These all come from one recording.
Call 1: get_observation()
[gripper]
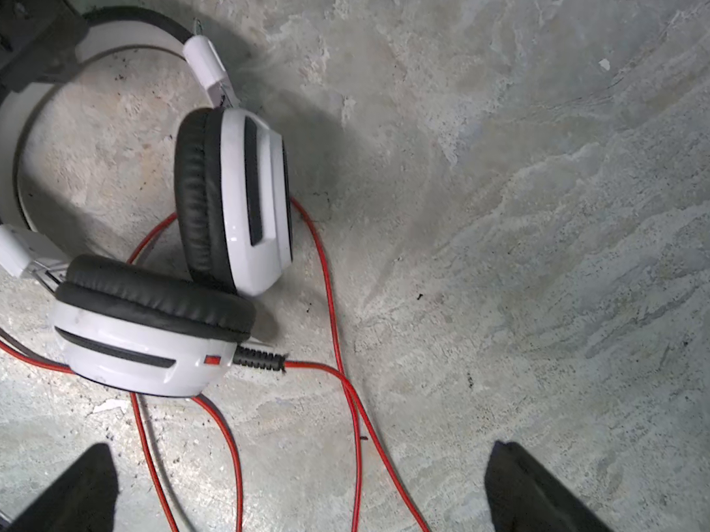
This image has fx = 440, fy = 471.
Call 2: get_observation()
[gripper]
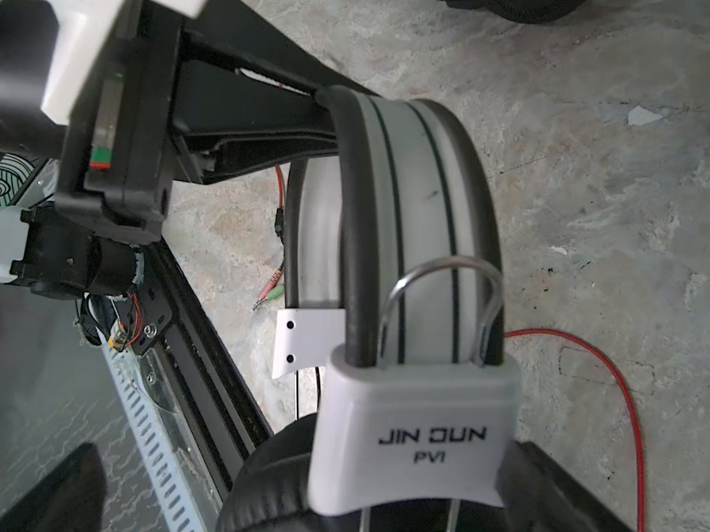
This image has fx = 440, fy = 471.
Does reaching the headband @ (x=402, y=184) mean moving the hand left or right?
The headband @ (x=402, y=184)? right.
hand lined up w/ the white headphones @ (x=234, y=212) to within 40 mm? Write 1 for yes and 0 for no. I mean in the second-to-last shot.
1
